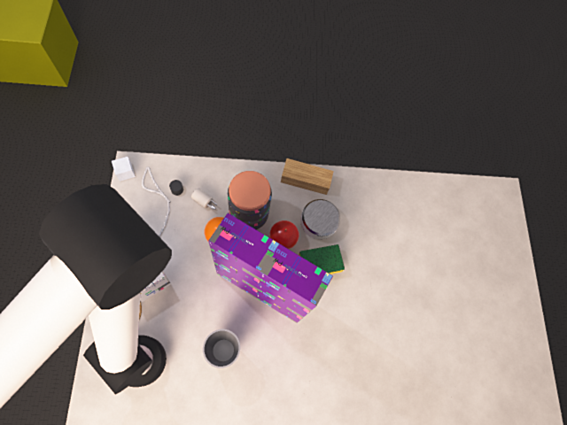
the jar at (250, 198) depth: 82 centimeters
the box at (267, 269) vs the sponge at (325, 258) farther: the sponge
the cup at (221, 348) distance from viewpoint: 84 centimeters
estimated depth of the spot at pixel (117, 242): 32 centimeters
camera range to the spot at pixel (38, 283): 34 centimeters
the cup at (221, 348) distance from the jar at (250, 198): 30 centimeters
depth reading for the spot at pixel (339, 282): 91 centimeters
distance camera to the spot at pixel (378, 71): 225 centimeters
